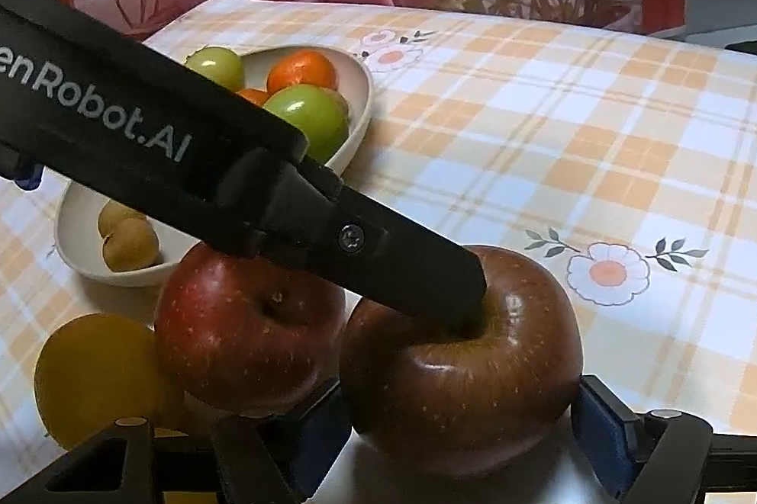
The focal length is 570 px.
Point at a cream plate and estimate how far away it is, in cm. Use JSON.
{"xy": [78, 245], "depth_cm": 25.8}
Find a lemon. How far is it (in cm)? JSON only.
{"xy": [95, 372], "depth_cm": 15.7}
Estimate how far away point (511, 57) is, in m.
0.335
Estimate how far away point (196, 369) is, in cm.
15.5
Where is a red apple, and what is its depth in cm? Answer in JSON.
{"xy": [248, 334], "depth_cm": 15.9}
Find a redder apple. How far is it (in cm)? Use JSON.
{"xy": [455, 406], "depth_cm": 11.3}
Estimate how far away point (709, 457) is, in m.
0.086
